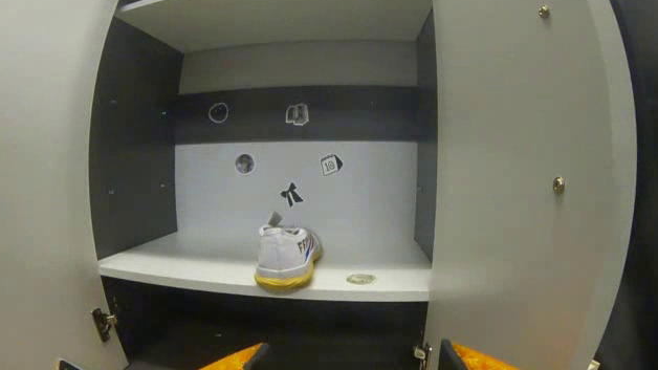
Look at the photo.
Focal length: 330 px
the shoe measured width = 6.6 cm
the shoe camera range = 34.9 cm
